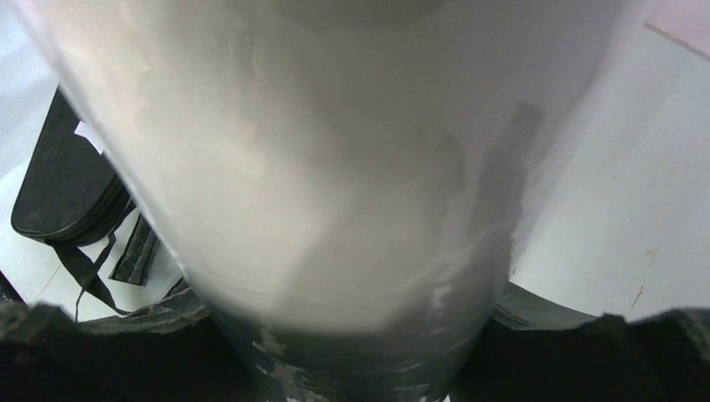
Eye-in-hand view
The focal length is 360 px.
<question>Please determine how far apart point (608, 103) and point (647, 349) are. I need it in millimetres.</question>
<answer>475 mm</answer>
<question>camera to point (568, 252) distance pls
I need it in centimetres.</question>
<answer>35 cm</answer>
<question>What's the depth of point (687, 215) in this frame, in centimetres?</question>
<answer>36 cm</answer>
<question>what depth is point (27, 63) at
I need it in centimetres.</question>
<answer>43 cm</answer>
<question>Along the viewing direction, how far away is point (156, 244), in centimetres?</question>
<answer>34 cm</answer>
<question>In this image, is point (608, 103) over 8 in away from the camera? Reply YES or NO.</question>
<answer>YES</answer>
